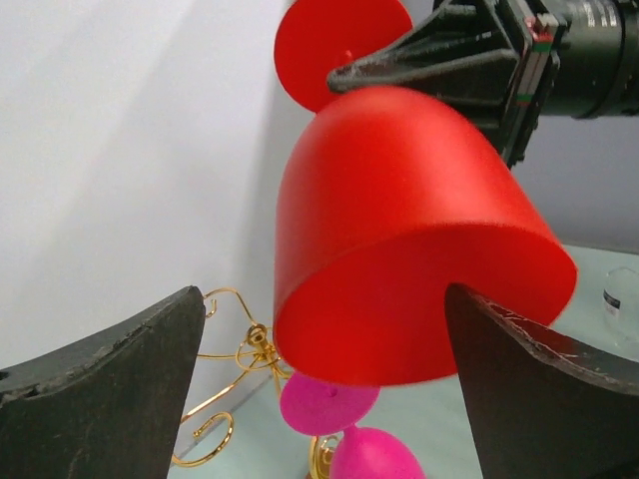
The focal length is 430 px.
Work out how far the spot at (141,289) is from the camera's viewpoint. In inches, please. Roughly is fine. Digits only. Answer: 28
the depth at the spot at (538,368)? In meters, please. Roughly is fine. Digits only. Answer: 0.08
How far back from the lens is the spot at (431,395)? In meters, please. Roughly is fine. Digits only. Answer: 0.68
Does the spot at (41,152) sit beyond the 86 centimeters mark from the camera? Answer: no
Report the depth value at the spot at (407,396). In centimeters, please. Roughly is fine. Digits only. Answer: 69
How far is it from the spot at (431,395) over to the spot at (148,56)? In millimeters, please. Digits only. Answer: 691
